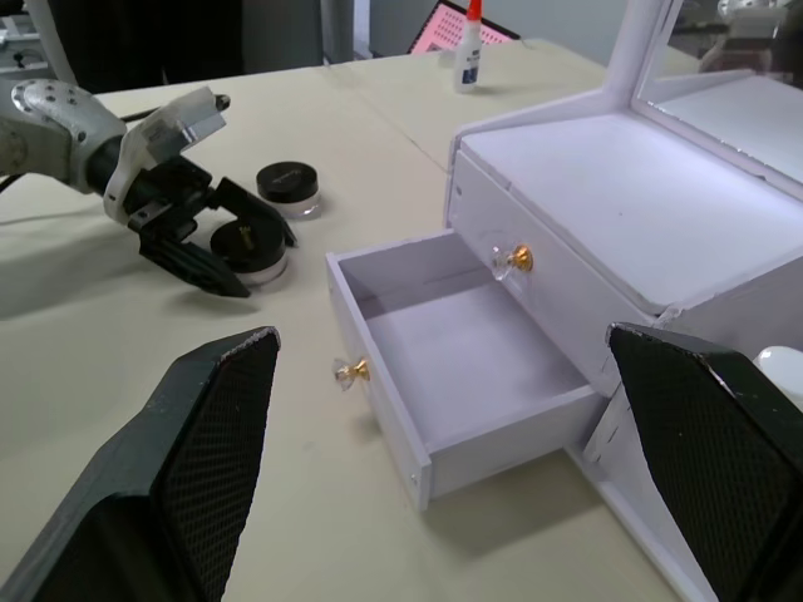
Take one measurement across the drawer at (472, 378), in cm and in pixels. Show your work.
True span ≈ 14.3 cm
Edges: (406, 242), (514, 464)
Apparent span = √((514 − 406)² + (464 − 242)²) = 247 px
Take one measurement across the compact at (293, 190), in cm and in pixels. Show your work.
True span ≈ 4.9 cm
Edges: (259, 190), (318, 190)
Apparent span = 318 − 259 = 59 px
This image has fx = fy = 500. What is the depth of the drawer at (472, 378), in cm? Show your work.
Distance = focal length × true span / apparent span = 500 × 14.3 / 247 = 28.9 cm
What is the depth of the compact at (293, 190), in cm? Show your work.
Distance = focal length × true span / apparent span = 500 × 4.9 / 59 = 41.5 cm
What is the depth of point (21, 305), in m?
0.33
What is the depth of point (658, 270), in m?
0.19
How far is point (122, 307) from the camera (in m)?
0.33
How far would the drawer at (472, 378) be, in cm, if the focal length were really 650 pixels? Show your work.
Distance = focal length × true span / apparent span = 650 × 14.3 / 247 = 37.6 cm
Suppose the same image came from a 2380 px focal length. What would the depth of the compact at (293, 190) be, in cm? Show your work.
Distance = focal length × true span / apparent span = 2380 × 4.9 / 59 = 197.7 cm
